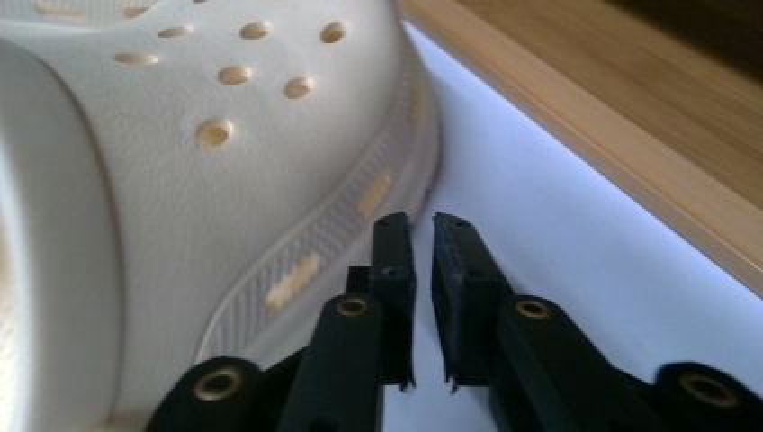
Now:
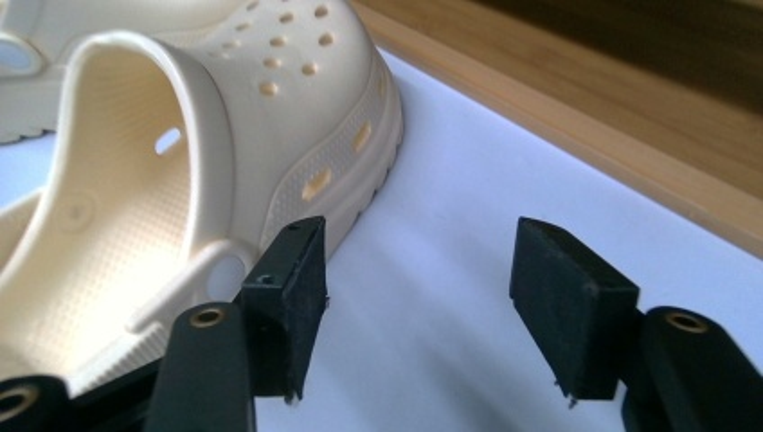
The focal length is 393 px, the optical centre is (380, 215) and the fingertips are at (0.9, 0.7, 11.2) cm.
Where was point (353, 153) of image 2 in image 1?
[359, 220]
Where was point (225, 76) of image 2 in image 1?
[127, 115]
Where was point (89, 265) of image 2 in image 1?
out of view
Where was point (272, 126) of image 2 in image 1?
[213, 207]
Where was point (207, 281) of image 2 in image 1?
out of view
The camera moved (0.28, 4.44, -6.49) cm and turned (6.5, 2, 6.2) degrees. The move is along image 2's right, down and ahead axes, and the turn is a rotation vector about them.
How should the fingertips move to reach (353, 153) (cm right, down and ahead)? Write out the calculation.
Same point in image 1: (359, 220)
Lens distortion: small
Corrected for the turn = (359, 220) rotated by (-6.5, -2, -6.2) degrees = (348, 268)
Shift in y = 268 - 153 = 115 px
Pixels from centre = 268 - 215 = 53 px
Depth = (focal length * move down - pixels from centre * move ahead) / shift = (393 * 4.44 - 53 * (-6.49)) / 115 = (1744.92 - (-343.97)) / 115 = 2088.89 / 115 = 18.2 cm
Right of the camera = (x - centre x) * depth / focal length = (353 - 380) * 18.2 / 393 = -1.3 cm
Down from the camera = (y - centre y) * depth / focal length = (153 - 215) * 18.2 / 393 = -2.9 cm
Offset = (right, down, depth) - fingertips = (-1.3, -2.9, 18.2) - (0.9, 0.7, 11.2) = (-2.2, -3.6, 7.0) cm
Would the fingertips close on that exact spot? no
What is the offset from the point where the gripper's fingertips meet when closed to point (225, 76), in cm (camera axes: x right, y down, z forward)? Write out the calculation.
Same point in image 1: (127, 115)
Lens distortion: small
Corrected for the turn = (127, 115) rotated by (-6.5, -2, -6.2) degrees = (105, 188)
Shift in x = 105 - 225 = -120 px
Pixels from centre = 105 - 380 = -275 px
Depth = (focal length * move right - pixels from centre * move ahead) / shift = (393 * 0.28 - (-275) * (-6.49)) / (-120) = (110.04 - 1784.75) / (-120) = -1674.71 / (-120) = 14.0 cm
Right of the camera = (x - centre x) * depth / focal length = (225 - 380) * 14.0 / 393 = -5.5 cm
Down from the camera = (y - centre y) * depth / focal length = (76 - 215) * 14.0 / 393 = -5.0 cm
Offset = (right, down, depth) - fingertips = (-5.5, -5.0, 14.0) - (0.9, 0.7, 11.2) = (-6.4, -5.7, 2.8) cm
Would the fingertips close on that exact spot? no
